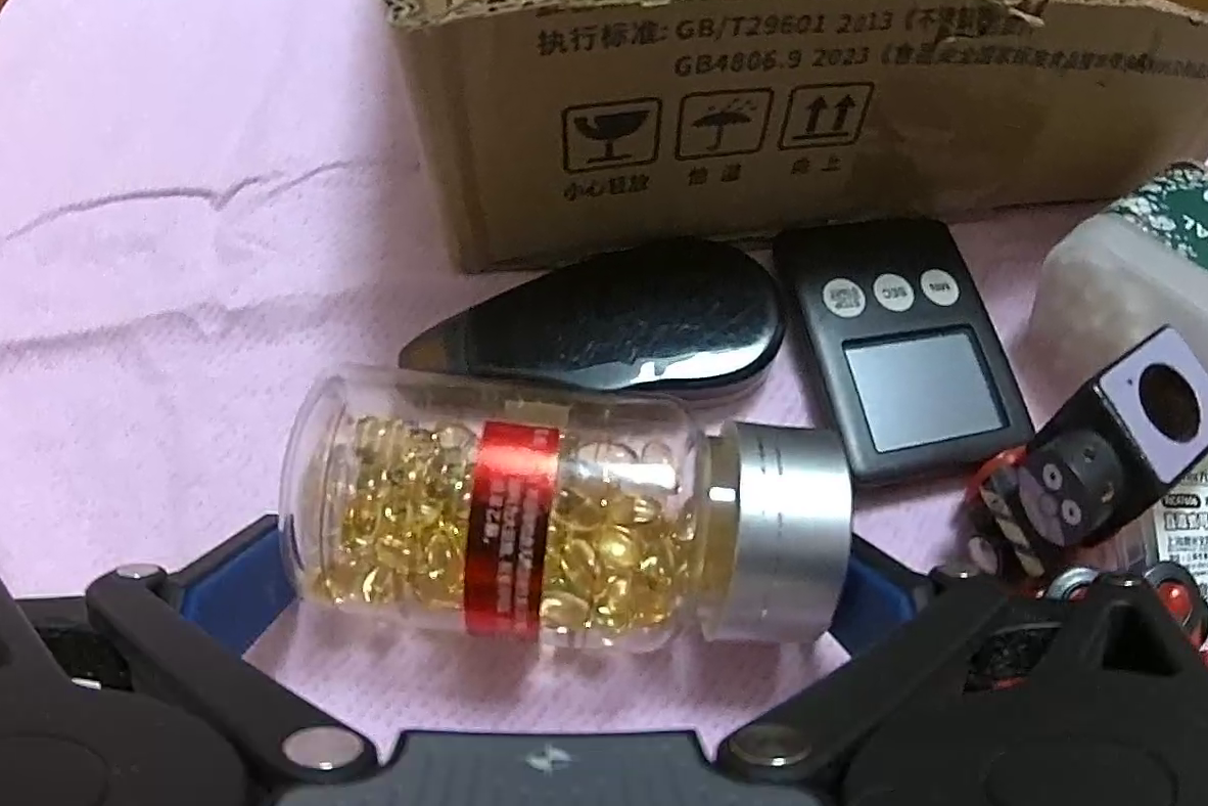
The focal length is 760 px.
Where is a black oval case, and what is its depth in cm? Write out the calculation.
Position in the image: (618, 321)
Opposite edges: (468, 308), (785, 323)
Span in the image = √((785 - 468)² + (323 - 308)²) = 317 px
Physical span ≈ 7.1 cm
Depth = focal length · physical span / span in the image = 760 · 7.1 / 317 = 17.0 cm
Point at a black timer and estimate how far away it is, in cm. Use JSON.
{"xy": [904, 342], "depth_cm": 16.4}
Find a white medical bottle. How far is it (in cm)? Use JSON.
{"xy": [1170, 270], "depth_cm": 12.9}
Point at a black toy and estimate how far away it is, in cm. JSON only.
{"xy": [1109, 444], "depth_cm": 11.0}
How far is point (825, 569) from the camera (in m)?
0.110
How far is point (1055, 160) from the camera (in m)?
0.170
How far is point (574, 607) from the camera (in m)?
0.118
